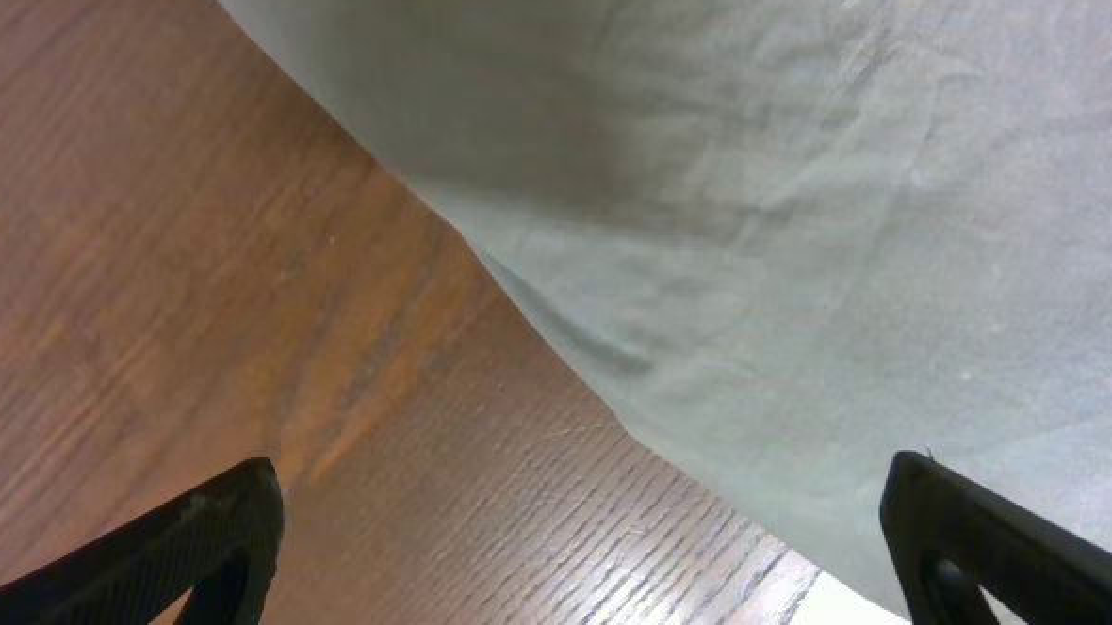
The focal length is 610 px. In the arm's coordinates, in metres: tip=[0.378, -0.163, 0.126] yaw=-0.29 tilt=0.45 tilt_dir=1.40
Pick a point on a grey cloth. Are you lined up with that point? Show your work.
Grey cloth: at (798, 164)
Going straight down, the gripper lands at: (596, 396)
Gap right in the image ≈ 0.061 m
Gap up in the image ≈ 0.073 m
Image right, in the arm's axes = (cos(yaw), sin(yaw)) = (cos(-0.29), sin(-0.29)) = (0.958, -0.286)
Image up, in the arm's axes = (-sin(yaw), cos(yaw)) = (0.286, 0.958)
Move = gap right × image right + gap up × image up = 0.061 × (0.958, -0.286) + 0.073 × (0.286, 0.958) = (0.079, 0.052) m
New position = tip + move = (0.378, -0.163) + (0.079, 0.052) = (0.457, -0.111) m
Distance to move = √(0.079² + 0.052²) = 0.095 m
Lined up (within 0.02 m)? 0.095 ≥ 0.02, so no
